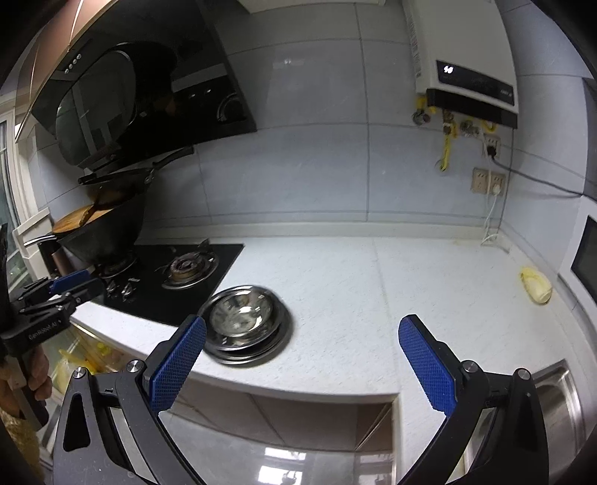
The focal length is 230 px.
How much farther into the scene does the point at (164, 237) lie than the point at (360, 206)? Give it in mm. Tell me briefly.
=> by 152 millimetres
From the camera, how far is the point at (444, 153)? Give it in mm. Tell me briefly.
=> About 554 millimetres.
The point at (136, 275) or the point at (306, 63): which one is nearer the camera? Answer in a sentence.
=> It's the point at (306, 63).
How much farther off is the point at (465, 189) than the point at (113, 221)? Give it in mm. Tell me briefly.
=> 85 millimetres more distance.
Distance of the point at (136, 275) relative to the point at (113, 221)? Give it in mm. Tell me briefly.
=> Roughly 206 millimetres in a straight line.
